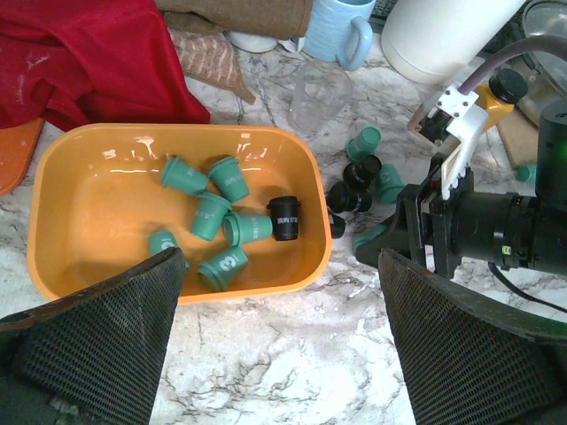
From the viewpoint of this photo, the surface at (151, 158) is 35.1 cm away.
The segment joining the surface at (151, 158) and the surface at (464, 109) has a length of 28.5 cm.
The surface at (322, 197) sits 33.1 cm from the camera.
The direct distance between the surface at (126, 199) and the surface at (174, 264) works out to 24.0 cm.
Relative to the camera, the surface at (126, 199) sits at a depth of 34.6 cm.
